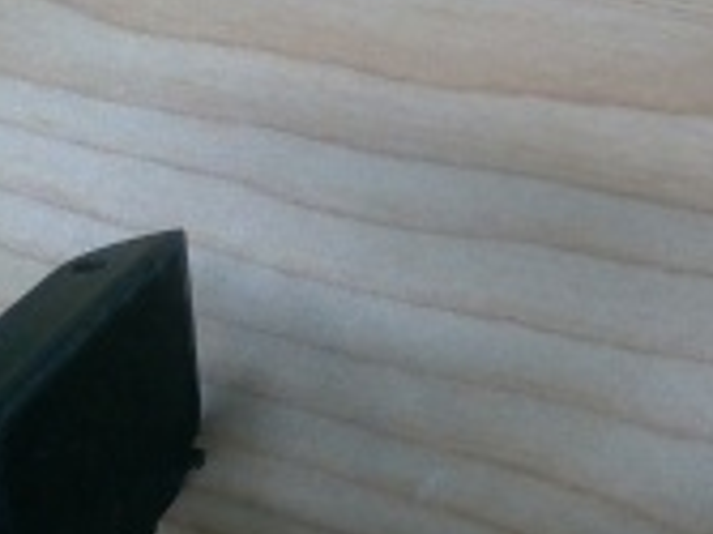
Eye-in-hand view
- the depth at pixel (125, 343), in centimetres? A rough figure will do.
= 8
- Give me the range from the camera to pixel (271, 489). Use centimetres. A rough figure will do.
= 10
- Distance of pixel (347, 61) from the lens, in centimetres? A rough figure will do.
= 13
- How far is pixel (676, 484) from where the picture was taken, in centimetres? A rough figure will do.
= 9
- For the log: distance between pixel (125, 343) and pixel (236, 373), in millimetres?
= 29
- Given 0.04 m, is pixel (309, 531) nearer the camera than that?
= No
